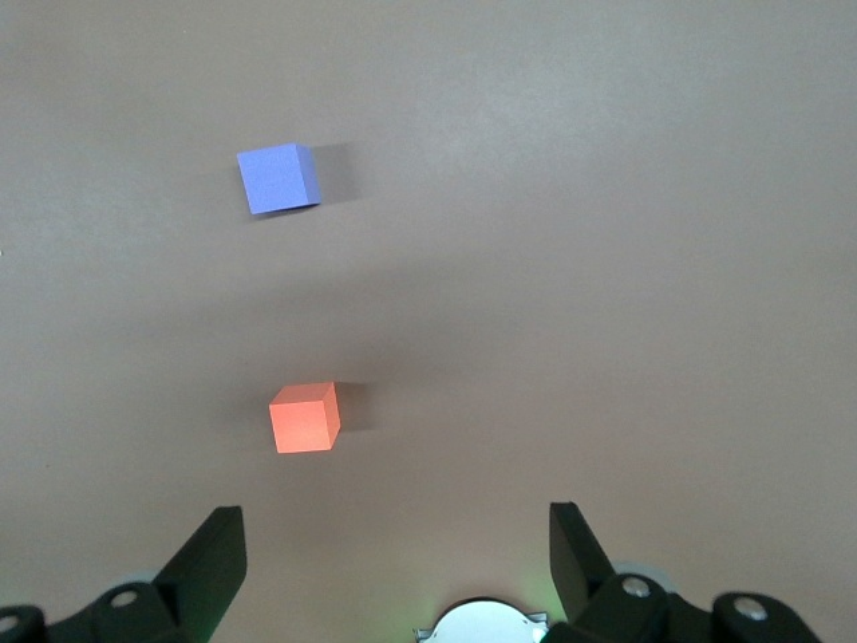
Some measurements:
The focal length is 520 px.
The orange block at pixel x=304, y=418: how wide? 79 millimetres
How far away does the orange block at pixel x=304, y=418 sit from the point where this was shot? 579 millimetres
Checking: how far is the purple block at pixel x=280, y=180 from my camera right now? 509 millimetres
